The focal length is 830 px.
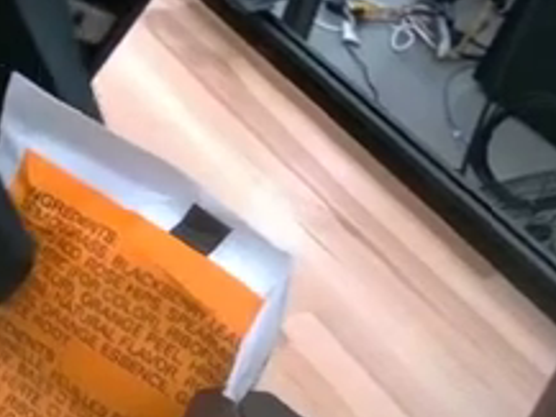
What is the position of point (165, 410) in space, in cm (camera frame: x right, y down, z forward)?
(-1.5, 2.7, 10.9)

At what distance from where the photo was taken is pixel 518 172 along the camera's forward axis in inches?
90.19

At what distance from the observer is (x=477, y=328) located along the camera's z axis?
0.454 meters

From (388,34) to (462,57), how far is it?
0.249m

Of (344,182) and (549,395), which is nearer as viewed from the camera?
(549,395)

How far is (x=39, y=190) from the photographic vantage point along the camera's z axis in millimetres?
118

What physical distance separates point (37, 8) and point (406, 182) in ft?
1.325

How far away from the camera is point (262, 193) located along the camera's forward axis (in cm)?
48.2

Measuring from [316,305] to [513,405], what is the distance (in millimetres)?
107

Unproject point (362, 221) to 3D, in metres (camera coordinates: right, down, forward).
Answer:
(0.047, 0.008, 0.492)

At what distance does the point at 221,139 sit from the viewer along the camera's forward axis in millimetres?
508

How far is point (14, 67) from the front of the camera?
0.479 feet

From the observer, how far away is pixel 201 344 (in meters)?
0.108

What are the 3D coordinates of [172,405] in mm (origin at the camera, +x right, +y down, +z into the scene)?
(-14, 26, 109)

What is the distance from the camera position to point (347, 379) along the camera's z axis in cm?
39.5

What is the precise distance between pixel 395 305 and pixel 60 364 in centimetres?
34.7

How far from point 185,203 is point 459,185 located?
1.410 ft

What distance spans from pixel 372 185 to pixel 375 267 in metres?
0.075

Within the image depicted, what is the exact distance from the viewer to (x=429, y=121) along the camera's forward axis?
2454mm
